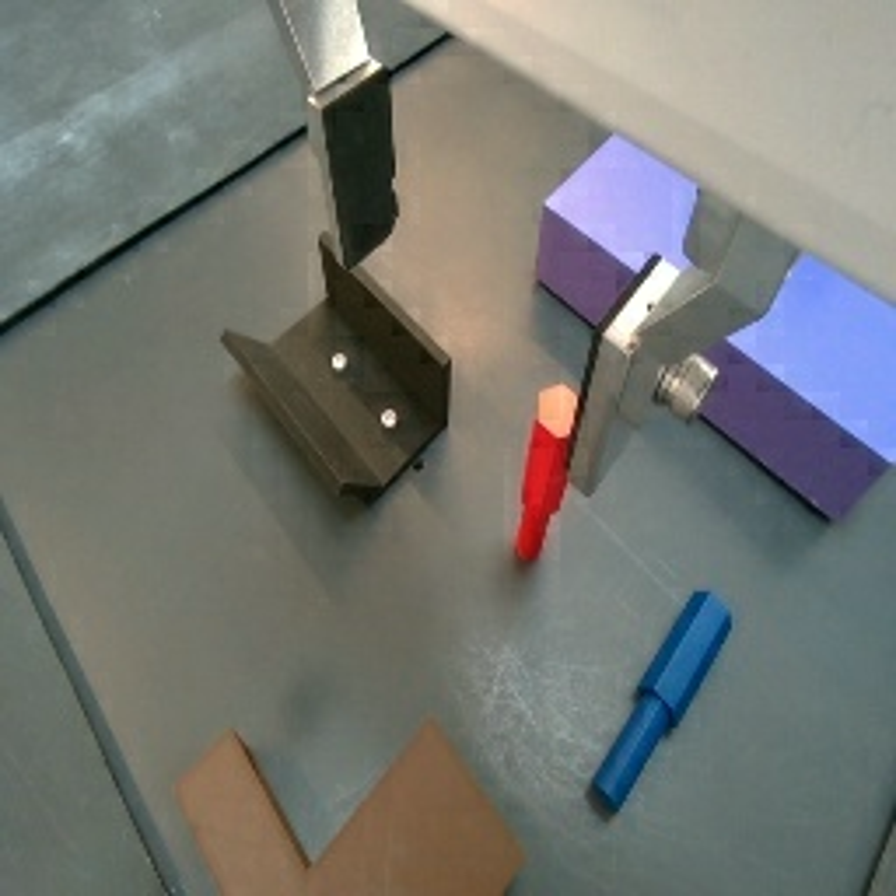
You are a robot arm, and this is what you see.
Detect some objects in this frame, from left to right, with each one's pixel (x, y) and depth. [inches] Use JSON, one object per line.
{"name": "black metal bracket", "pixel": [358, 386], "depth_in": 14.3}
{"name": "brown V-shaped block", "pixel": [428, 827], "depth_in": 9.1}
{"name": "purple rectangular block", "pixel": [806, 390], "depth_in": 11.9}

